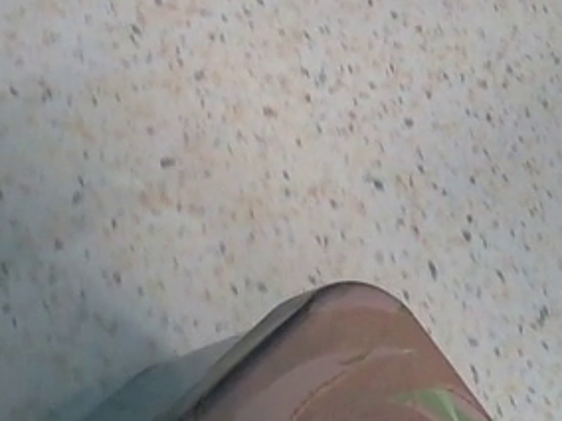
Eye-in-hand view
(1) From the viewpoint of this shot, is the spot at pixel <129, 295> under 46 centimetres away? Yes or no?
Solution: Yes.
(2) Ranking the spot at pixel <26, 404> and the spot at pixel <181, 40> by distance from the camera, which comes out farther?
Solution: spot at pixel <181, 40>
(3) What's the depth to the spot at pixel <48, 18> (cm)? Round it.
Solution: 21
